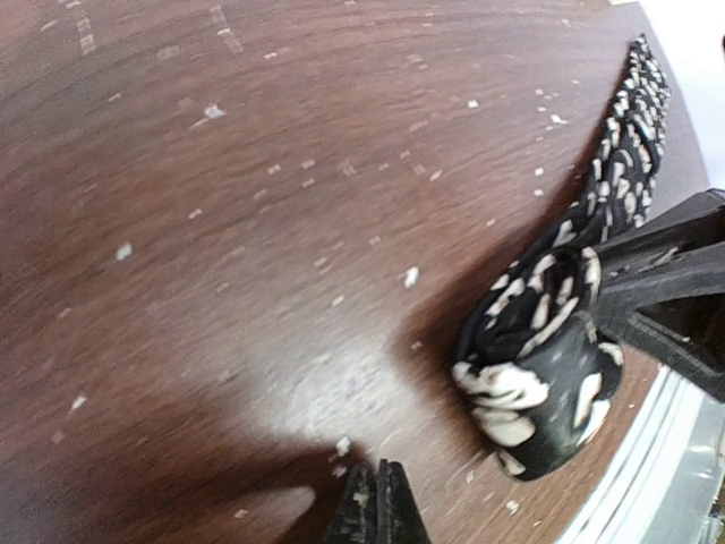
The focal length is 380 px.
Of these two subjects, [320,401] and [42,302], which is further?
[320,401]

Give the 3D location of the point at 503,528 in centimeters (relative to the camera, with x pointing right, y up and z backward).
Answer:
(5.2, -9.7, -12.4)

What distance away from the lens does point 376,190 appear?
0.341ft

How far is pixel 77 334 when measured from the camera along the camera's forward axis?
0.210 feet

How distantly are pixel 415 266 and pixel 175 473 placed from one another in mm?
83

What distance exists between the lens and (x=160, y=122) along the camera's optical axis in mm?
75

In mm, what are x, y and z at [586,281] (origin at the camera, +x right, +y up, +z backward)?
(65, 0, -104)

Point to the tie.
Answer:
(535,363)

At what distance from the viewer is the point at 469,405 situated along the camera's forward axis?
11.2cm

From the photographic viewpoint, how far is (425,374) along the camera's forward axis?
0.355 ft

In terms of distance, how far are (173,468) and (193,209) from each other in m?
0.060

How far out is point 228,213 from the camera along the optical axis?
8.3cm

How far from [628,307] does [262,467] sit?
118 millimetres

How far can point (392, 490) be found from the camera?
76mm

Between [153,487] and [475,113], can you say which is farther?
[475,113]

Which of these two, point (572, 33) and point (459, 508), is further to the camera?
point (572, 33)

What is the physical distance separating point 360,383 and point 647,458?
24.3cm

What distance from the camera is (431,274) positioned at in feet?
0.366
